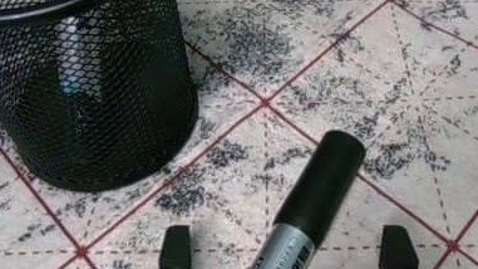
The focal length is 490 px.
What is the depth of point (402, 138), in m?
0.220
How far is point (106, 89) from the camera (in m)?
0.168
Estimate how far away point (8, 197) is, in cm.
20.4
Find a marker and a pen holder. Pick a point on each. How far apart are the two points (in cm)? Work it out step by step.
Marker: at (304, 220), depth ≈ 17.8 cm
Pen holder: at (131, 40), depth ≈ 16.3 cm
Gap in the image plane ≈ 8.6 cm
Depth gap = 17.8 − 16.3 = 1.5 cm
Distance = √(gap in the image plane² + depth gap²) = √(8.6² + 1.5²) = 8.7 cm
